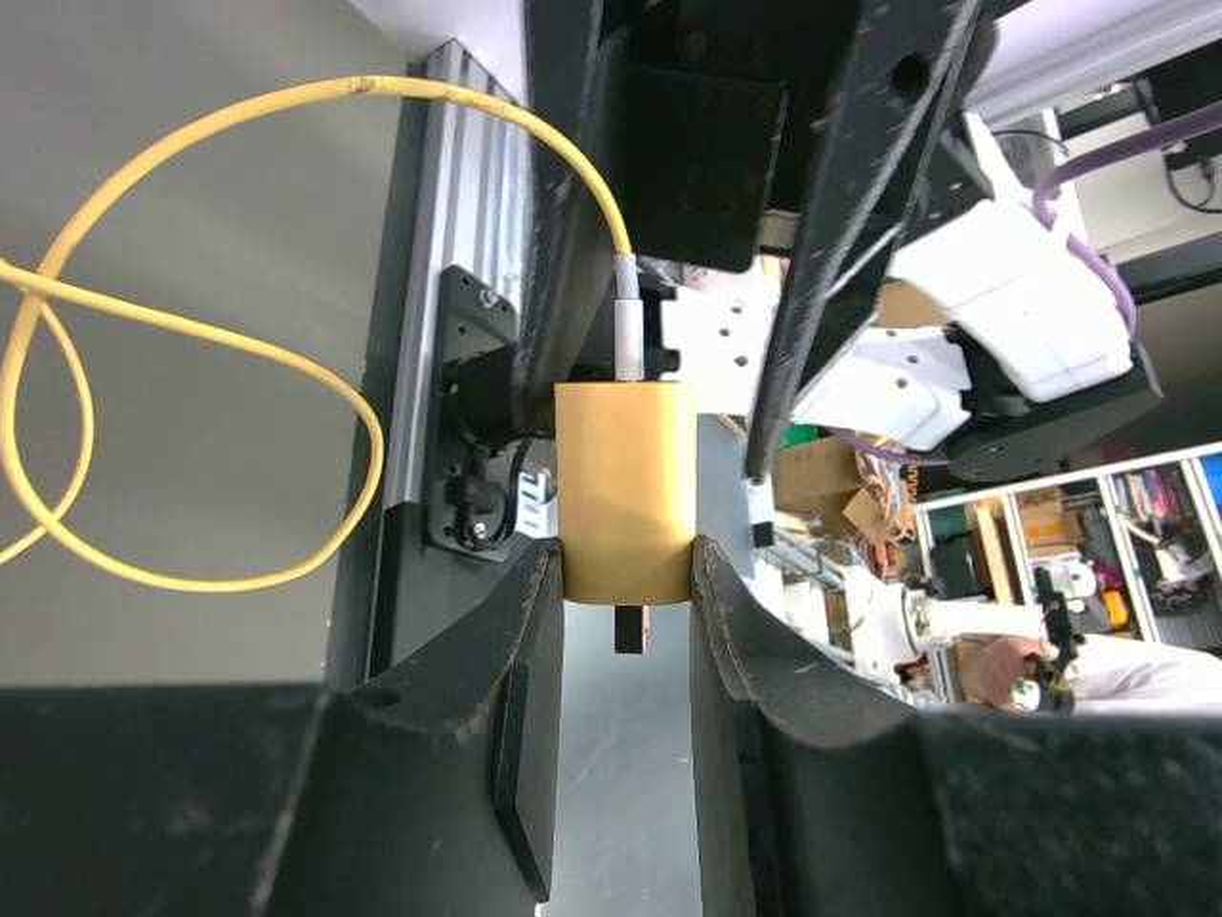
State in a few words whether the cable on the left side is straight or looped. Looped
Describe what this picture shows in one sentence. Dark gripper fingers hold a yellow-orange block with a yellow cable coming out of its top, with a metal rail, white and black robot arms and cluttered shelves behind it.
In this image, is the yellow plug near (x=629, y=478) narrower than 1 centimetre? no
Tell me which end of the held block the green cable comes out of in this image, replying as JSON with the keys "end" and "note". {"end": "top", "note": "The cable is yellow, not green."}
